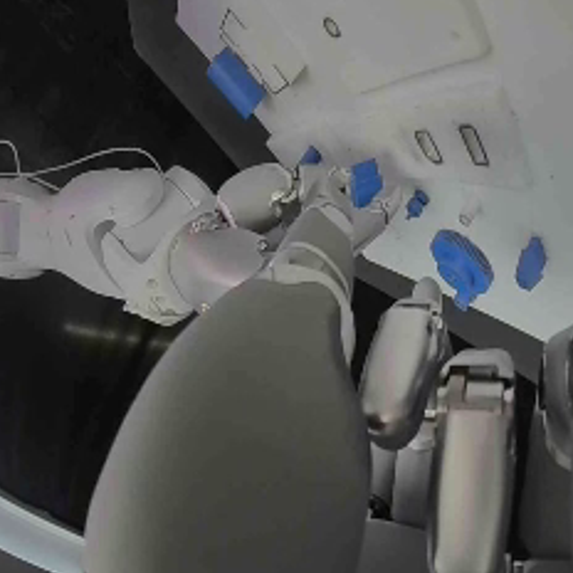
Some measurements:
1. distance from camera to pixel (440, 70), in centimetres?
about 14.6cm
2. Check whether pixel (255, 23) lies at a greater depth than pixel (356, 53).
yes
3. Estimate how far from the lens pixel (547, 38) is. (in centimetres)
about 8.9cm
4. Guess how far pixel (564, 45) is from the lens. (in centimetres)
about 8.5cm
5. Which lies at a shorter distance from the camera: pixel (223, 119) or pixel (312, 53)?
pixel (312, 53)
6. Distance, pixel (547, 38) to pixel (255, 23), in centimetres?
about 19.1cm
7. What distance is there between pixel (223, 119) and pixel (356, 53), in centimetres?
about 41.4cm
